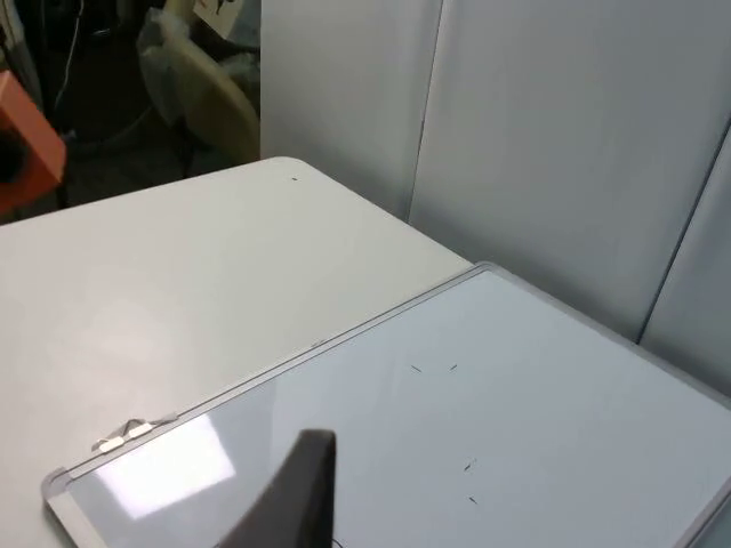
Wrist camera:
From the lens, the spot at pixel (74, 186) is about 251.0 centimetres away.
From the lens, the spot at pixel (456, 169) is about 97.0 centimetres away.
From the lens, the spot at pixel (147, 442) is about 61.8 centimetres away.
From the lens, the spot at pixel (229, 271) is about 86.1 centimetres away.
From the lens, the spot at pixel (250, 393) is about 68.1 centimetres away.
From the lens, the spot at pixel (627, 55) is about 73.3 centimetres away.
